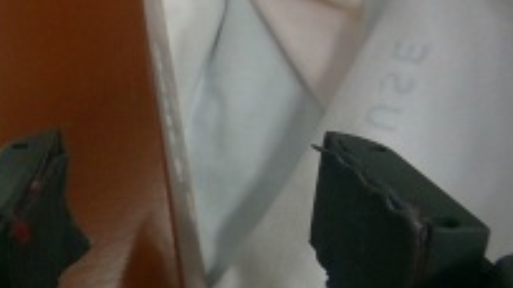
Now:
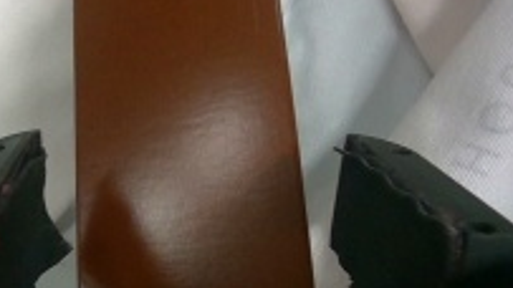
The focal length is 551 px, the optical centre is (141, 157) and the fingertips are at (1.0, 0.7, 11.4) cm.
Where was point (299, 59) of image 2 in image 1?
[214, 117]
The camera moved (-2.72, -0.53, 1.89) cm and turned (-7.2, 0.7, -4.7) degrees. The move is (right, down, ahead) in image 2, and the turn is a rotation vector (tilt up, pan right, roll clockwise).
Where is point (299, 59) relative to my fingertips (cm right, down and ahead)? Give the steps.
Same point in image 1: (214, 117)
Lens distortion: small
With the camera's turn undone = (214, 117) rotated by (7.2, -0.7, 4.7) degrees = (214, 53)
Parallax in x = 214 - 299 = -85 px
Pixels from centre = 214 - 141 = 73 px
Depth = (focal length · move right - pixels from centre · move ahead) / parallax = (551 · (-2.72) - 73 · 1.89) / (-85) = (-1498.72 - 137.97) / (-85) = -1636.69 / (-85) = 19.3 cm
Right of the camera = (x - centre x) · depth / focal length = (299 - 141) · 19.3 / 551 = 5.5 cm
Down from the camera = (y - centre y) · depth / focal length = (59 - 157) · 19.3 / 551 = -3.4 cm
From the fingertips = (right, down, depth) - fingertips = (5.5, -3.4, 19.3) - (1.0, 0.7, 11.4) = (4.5, -4.1, 7.9) cm
Would the fingertips close on that exact spot? no
